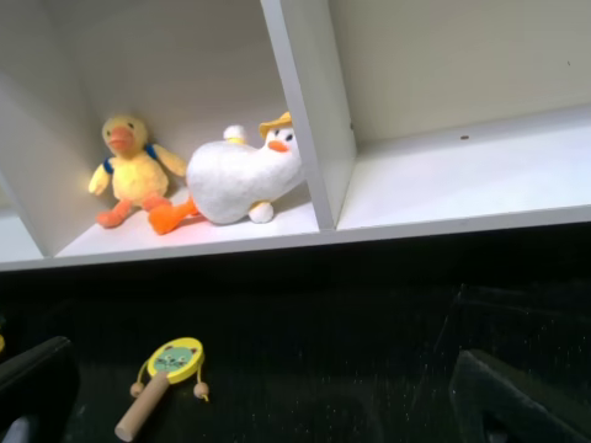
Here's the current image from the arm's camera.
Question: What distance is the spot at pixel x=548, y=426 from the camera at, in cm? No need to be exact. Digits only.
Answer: 7

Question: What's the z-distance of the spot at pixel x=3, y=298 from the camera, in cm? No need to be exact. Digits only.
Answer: 59

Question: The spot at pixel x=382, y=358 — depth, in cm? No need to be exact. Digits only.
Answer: 31

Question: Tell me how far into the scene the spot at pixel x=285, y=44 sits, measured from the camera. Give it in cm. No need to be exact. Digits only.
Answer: 27

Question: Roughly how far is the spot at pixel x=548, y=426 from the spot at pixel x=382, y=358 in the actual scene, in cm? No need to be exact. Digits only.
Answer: 25

